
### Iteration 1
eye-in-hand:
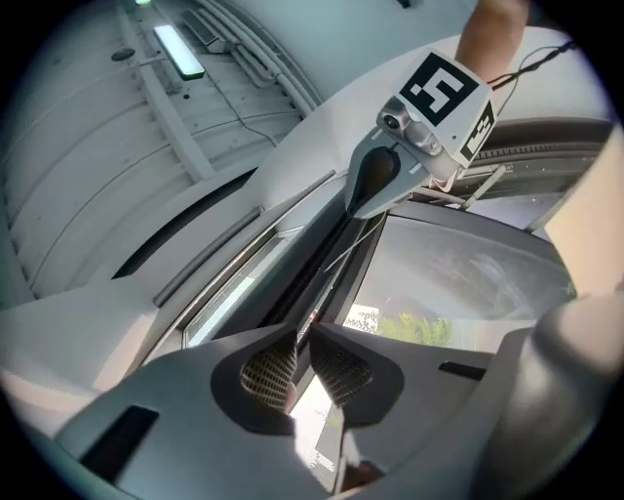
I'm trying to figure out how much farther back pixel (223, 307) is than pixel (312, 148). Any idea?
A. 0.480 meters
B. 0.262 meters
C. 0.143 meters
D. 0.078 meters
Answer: C
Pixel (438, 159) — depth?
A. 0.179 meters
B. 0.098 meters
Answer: B
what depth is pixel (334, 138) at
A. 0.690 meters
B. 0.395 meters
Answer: B
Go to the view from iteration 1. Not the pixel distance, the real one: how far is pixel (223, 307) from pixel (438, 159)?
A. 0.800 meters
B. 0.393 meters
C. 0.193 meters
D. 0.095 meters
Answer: A

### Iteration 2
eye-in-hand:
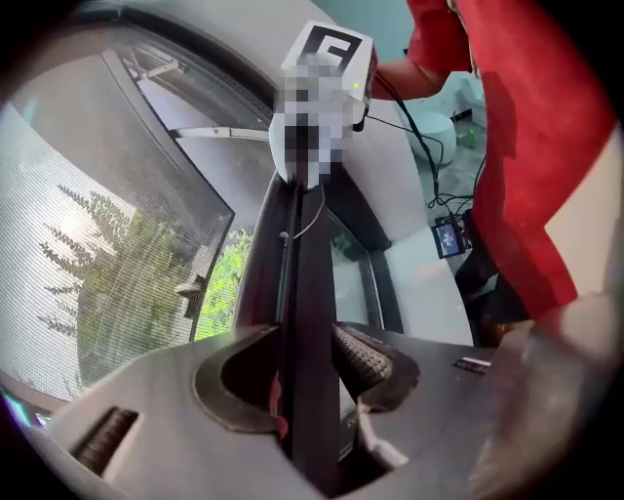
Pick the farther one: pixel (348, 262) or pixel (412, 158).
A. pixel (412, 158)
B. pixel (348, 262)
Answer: B
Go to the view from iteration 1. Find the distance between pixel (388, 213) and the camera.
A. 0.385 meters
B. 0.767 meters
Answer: A
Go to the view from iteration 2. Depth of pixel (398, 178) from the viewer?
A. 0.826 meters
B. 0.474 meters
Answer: B
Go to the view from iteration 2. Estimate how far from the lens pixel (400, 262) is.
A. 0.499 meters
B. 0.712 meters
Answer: B
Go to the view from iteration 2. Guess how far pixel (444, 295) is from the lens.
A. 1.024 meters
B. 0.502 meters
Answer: B
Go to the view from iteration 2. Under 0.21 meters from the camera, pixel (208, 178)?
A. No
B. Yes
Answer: A
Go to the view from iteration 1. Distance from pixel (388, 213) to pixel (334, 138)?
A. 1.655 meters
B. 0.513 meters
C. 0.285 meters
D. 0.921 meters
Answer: C
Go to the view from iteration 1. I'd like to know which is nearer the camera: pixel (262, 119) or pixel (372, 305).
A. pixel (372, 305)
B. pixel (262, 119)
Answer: A
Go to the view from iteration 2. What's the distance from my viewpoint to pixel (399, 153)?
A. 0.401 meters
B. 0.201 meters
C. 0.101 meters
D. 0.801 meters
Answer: A
